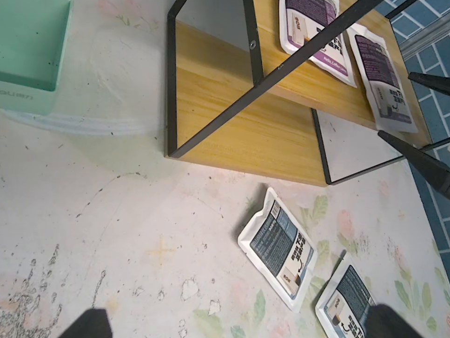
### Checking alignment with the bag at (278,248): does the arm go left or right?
Right.

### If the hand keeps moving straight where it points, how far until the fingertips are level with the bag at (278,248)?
~0.236 m.

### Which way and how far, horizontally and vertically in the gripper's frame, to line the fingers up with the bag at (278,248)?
0.055 m right, 0.219 m down.

